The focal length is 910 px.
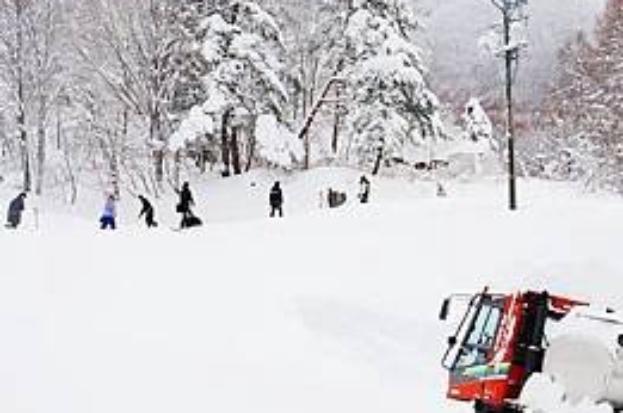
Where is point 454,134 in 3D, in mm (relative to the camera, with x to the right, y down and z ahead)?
(9163, -4597, 57566)

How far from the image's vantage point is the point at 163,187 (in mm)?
47248

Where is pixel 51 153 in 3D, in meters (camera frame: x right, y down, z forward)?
(-15.60, -3.13, 58.52)

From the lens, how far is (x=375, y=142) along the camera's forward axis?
44715 millimetres

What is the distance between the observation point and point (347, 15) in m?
49.2

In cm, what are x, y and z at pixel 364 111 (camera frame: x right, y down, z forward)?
(264, -469, 4501)

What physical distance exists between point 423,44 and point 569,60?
84.0ft

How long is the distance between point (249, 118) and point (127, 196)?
8700 millimetres

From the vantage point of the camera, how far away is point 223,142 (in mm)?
45248

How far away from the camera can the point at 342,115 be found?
164 ft

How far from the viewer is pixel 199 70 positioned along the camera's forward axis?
148ft

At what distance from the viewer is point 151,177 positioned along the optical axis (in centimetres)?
4840

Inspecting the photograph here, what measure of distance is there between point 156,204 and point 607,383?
35.9 meters

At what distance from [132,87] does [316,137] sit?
11.9 m

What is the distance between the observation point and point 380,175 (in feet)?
154

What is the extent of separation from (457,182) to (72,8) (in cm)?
2214

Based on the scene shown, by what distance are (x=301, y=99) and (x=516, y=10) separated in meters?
21.1

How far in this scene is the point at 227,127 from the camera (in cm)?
4551
